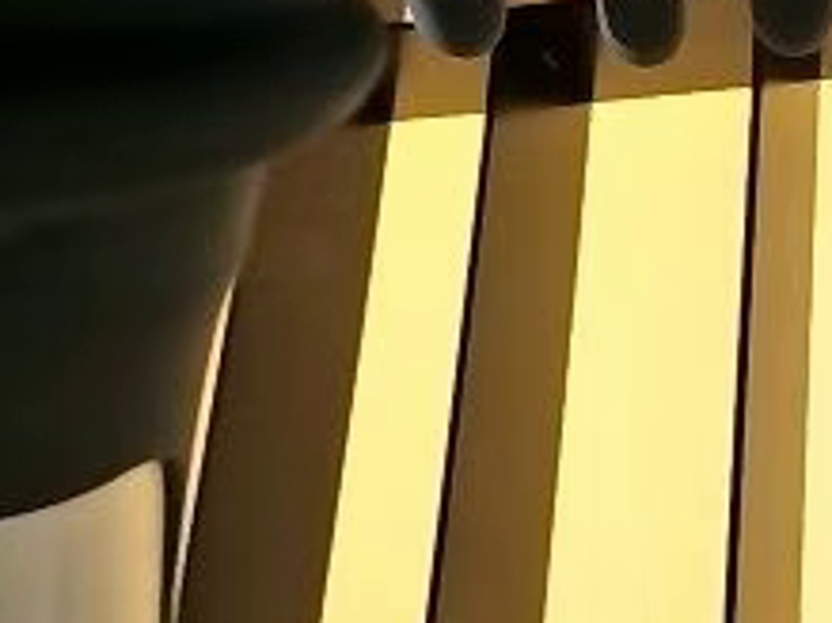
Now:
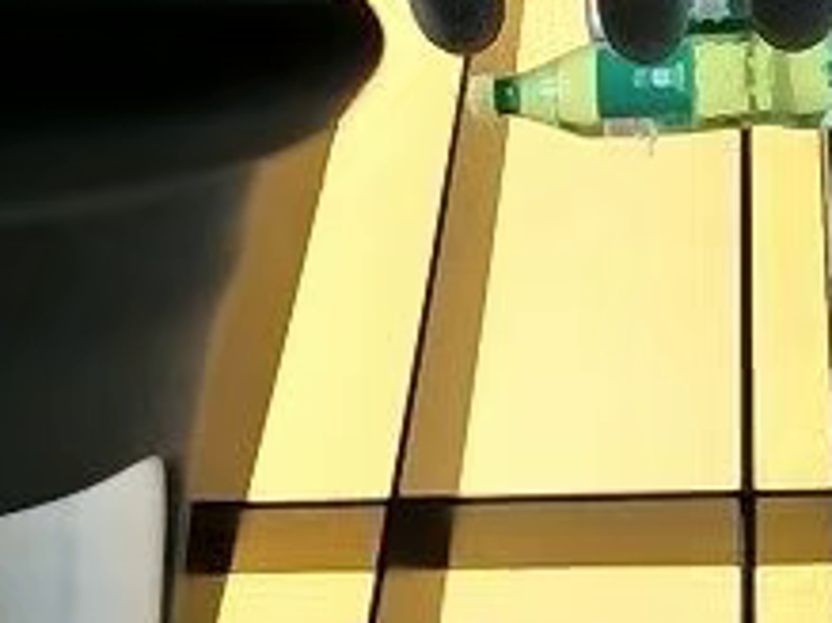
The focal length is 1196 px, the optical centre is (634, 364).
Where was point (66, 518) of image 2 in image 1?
on the gripper
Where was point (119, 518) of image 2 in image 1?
on the gripper
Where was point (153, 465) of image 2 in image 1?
on the gripper
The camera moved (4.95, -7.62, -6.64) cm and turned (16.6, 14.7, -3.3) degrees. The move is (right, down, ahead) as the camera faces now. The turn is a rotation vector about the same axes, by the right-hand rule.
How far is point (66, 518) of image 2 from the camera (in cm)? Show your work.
Match in image 1: it moves with the camera, so can't triangulate
Estimated depth ≈ 6.9 cm
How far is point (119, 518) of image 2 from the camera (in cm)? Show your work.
Match in image 1: it moves with the camera, so can't triangulate
Estimated depth ≈ 7.2 cm
